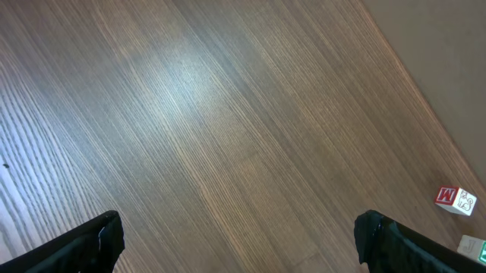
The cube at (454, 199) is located 39.7 centimeters from the end effector's fingertips.
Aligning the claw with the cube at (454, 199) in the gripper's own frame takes 30.0 centimeters to the right and 16.1 centimeters down.
